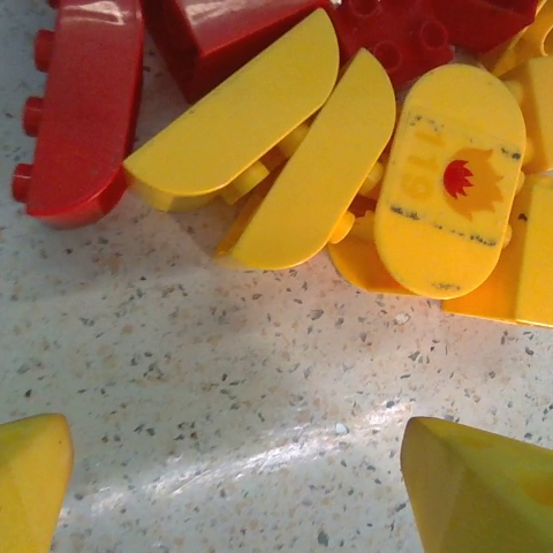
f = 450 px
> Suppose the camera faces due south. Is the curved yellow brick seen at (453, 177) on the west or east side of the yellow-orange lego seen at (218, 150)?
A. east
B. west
B
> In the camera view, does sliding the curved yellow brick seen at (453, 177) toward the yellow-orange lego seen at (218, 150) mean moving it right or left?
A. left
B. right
A
